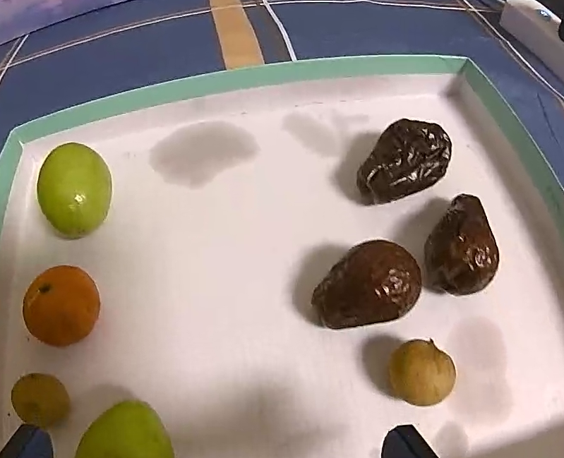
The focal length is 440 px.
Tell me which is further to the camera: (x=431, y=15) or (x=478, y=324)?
(x=431, y=15)

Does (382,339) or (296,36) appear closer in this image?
(382,339)

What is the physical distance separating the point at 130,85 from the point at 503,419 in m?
0.293

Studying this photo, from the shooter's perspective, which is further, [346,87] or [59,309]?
[346,87]

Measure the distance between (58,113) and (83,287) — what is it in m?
0.123

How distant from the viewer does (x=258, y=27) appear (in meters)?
0.310

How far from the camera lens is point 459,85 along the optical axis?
0.261 meters

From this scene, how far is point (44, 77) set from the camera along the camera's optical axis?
30.2 cm

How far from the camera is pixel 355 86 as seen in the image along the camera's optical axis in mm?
258

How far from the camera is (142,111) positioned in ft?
0.797

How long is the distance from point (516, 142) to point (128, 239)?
22.0cm

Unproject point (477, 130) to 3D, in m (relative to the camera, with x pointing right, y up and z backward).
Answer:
(0.123, 0.065, -0.249)

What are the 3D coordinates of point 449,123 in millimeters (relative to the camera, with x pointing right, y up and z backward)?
(105, 69, -253)

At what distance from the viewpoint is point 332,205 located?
8.52 inches

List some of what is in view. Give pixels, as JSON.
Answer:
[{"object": "power strip", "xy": [562, 51]}]

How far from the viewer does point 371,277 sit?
16.1 centimetres

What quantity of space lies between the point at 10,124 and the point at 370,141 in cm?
25.2

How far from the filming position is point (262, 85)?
0.249 meters
